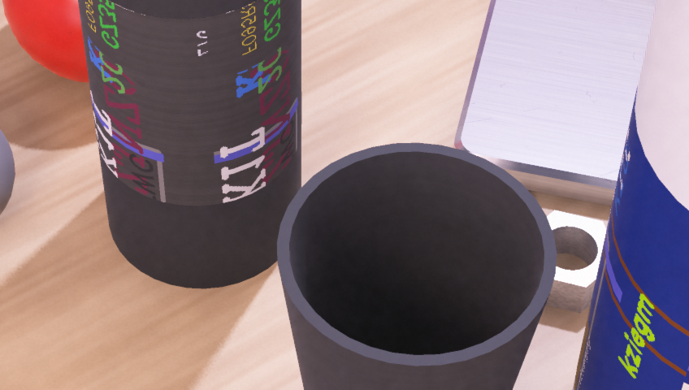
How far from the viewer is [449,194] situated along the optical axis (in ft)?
1.518

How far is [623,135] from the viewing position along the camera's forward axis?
0.564 m

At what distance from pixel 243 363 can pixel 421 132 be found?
105 mm

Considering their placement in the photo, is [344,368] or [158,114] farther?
[158,114]

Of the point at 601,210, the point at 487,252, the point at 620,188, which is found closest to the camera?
the point at 620,188

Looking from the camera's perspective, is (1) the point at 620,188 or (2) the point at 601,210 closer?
(1) the point at 620,188

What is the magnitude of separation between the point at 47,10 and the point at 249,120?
0.327 feet

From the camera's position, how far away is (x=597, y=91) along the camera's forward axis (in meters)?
0.576

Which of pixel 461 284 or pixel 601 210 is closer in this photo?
pixel 461 284

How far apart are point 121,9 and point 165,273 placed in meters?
0.109

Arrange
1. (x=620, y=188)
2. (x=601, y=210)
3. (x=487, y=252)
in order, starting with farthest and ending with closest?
(x=601, y=210), (x=487, y=252), (x=620, y=188)

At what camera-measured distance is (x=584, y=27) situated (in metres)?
0.594

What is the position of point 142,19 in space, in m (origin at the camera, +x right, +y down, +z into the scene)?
(-0.051, -0.044, 0.451)

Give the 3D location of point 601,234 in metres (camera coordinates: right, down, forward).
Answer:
(0.077, 0.012, 0.537)

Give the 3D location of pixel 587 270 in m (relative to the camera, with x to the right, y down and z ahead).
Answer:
(0.072, 0.022, 0.528)

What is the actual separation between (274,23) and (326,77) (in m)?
0.129

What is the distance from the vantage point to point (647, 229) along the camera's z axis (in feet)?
1.267

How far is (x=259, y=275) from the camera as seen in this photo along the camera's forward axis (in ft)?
1.778

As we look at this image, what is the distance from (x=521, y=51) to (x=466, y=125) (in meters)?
0.038

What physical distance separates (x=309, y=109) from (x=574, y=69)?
0.087 meters

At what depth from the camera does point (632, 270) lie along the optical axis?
40.0 centimetres

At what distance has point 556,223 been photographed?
539 mm

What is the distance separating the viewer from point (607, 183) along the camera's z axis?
0.553 meters
